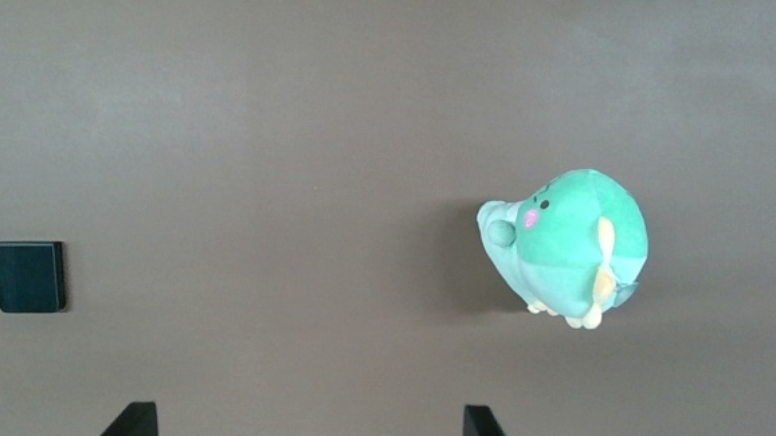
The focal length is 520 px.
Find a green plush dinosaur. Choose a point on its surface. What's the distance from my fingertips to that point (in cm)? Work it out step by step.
Where the fingertips would meet: pixel (315, 417), depth ≈ 16.4 cm
Green plush dinosaur: pixel (567, 243), depth ≈ 41.3 cm
Forward = object depth - fingertip depth = 41.3 - 16.4 = 24.9 cm
Right of the fingertips ≈ 18.4 cm
Down from the fingertips ≈ -4.8 cm
Straight-line distance = √(forward² + right² + down²) = √(24.9² + 18.4² + (-4.8)²) = 31.3 cm
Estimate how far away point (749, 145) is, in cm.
56.5
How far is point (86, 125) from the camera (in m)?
0.59
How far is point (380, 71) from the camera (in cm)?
57.2
